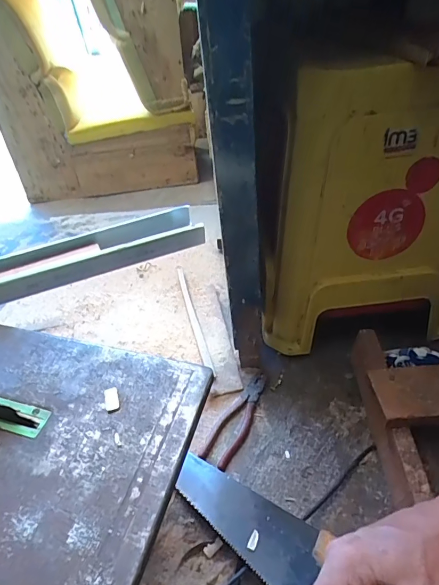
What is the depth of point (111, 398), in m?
0.420
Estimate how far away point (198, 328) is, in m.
0.830
